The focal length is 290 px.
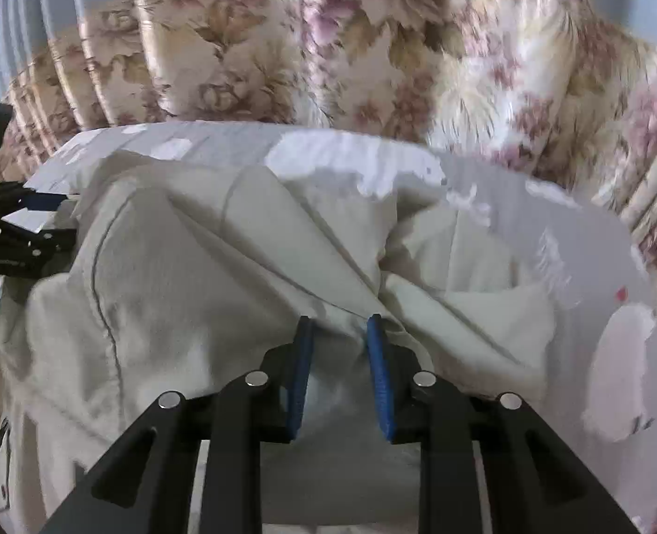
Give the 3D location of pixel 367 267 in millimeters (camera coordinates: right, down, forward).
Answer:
(19, 0, 141)

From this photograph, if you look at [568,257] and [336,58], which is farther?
[336,58]

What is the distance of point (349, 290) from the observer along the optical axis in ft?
0.429

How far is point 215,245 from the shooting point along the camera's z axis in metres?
0.126

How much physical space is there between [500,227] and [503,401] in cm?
18.9

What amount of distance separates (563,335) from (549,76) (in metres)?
0.269

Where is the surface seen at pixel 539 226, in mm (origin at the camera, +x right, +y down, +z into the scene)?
(193, -35, 211)

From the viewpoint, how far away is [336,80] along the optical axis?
0.305 meters

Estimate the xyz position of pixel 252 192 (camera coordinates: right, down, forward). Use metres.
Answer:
(-0.038, -0.037, 0.138)

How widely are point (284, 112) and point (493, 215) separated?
1.247ft

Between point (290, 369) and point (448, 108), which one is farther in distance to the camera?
point (448, 108)

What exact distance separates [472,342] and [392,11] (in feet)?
1.179

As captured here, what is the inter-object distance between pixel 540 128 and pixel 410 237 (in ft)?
0.864

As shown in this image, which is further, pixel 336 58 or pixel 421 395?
pixel 336 58

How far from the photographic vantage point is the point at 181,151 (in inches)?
11.46

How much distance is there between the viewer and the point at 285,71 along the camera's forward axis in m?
0.369

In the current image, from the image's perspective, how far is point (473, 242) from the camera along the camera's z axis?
0.161 metres

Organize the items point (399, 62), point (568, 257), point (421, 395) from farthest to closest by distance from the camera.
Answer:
point (399, 62)
point (568, 257)
point (421, 395)

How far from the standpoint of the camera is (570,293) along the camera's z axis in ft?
0.554

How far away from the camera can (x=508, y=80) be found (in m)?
0.234

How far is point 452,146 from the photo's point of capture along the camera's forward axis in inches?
14.76

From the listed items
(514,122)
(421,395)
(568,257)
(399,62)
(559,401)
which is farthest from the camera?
(399,62)

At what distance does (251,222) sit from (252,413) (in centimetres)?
9.3
